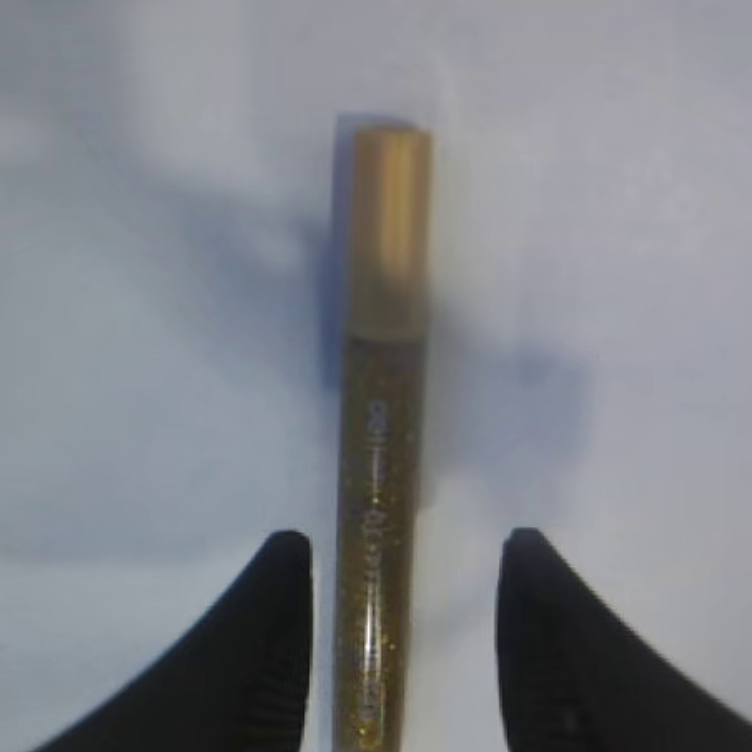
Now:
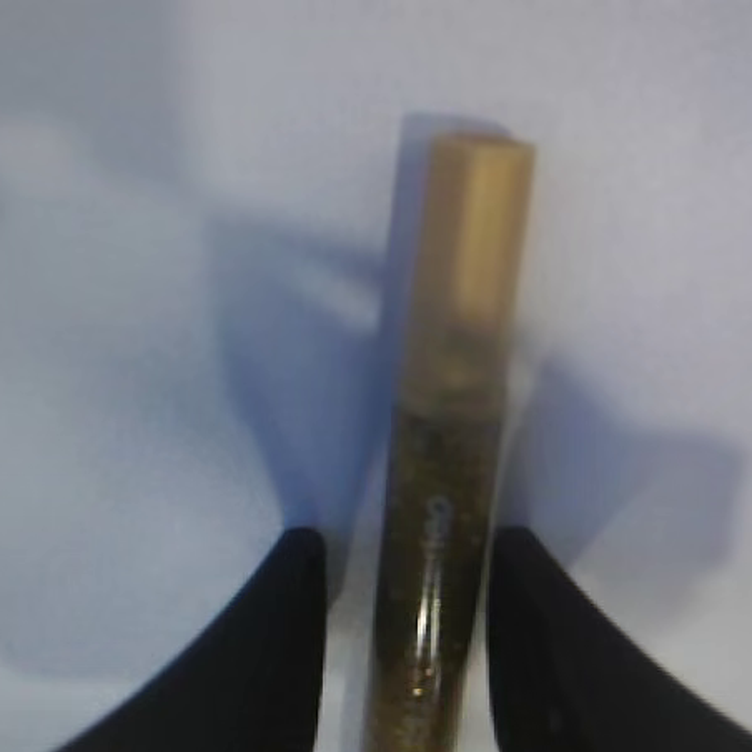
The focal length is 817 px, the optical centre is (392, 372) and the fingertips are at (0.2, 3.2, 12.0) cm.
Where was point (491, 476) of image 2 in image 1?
[419, 386]
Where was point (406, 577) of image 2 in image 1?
[357, 468]
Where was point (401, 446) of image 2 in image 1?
[348, 364]
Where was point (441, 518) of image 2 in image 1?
[380, 417]
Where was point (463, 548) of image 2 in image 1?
[399, 443]
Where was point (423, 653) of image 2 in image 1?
[374, 530]
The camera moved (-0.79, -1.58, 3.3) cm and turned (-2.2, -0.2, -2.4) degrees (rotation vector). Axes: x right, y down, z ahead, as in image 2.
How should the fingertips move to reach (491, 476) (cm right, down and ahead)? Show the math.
Same point in image 1: (419, 386)
Lens distortion: small
With the camera's turn undone = (419, 386) rotated by (2.2, 0.2, 2.4) degrees = (422, 356)
Disparity in y = 356 − 476 = -120 px
Pixels from centre = 356 − 372 = -16 px
Depth = (focal length × move down − pixels from centre × move ahead) ÷ disparity = (817 × (-1.58) − (-16) × 3.3) ÷ (-120) = (-1290.86 − (-52.8)) ÷ (-120) = -1238.06 ÷ (-120) = 10.3 cm
Right of the camera = (x − centre x) × depth ÷ focal length = (491 − 392) × 10.3 ÷ 817 = 1.2 cm
Down from the camera = (y − centre y) × depth ÷ focal length = (476 − 372) × 10.3 ÷ 817 = 1.3 cm
From the fingertips = (right, down, depth) − fingertips = (1.2, 1.3, 10.3) − (0.2, 3.2, 12.0) = (1.0, -1.9, -1.7) cm
If I closed now, would that point be between the fingertips? no
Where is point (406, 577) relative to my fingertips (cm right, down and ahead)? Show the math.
Same point in image 1: (357, 468)
Lens distortion: small
With the camera's turn undone = (357, 468) rotated by (2.2, 0.2, 2.4) degrees = (357, 435)
Disparity in y = 435 − 577 = -142 px
Pixels from centre = 435 − 372 = 63 px
Depth = (focal length × move down − pixels from centre × move ahead) ÷ disparity = (817 × (-1.58) − 63 × 3.3) ÷ (-142) = (-1290.86 − 207.9) ÷ (-142) = -1498.76 ÷ (-142) = 10.6 cm
Right of the camera = (x − centre x) × depth ÷ focal length = (406 − 392) × 10.6 ÷ 817 = 0.2 cm
Down from the camera = (y − centre y) × depth ÷ focal length = (577 − 372) × 10.6 ÷ 817 = 2.7 cm
From the fingertips = (right, down, depth) − fingertips = (0.2, 2.7, 10.6) − (0.2, 3.2, 12.0) = (0.0, -0.5, -1.4) cm
If I closed now, would that point be between the fingertips? maybe
